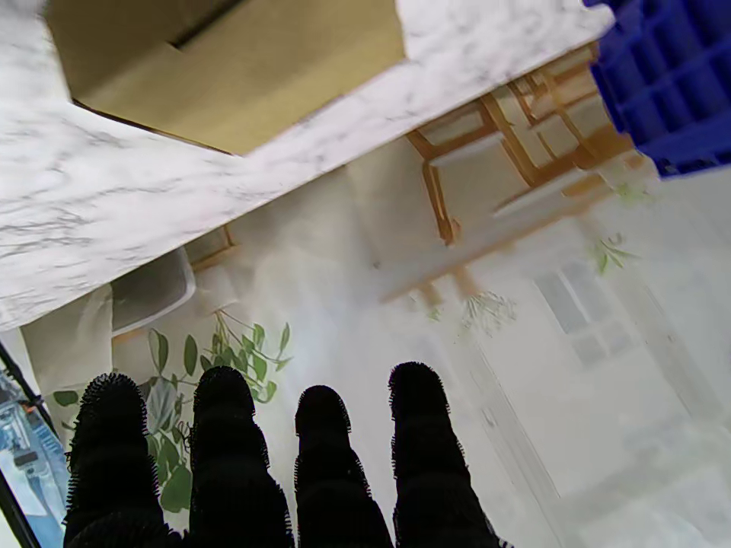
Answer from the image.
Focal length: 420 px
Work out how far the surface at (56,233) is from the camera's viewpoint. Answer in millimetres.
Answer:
I'd estimate 302 millimetres.
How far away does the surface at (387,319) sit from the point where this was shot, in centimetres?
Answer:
Maybe 67.8 centimetres.
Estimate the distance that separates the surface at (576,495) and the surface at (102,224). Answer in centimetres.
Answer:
Straight line: 68.6 centimetres.
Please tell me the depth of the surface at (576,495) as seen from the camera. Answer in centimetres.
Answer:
60.6 centimetres, roughly.
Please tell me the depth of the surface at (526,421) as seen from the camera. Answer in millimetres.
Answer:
629 millimetres.
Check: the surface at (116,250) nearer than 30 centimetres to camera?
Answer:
no
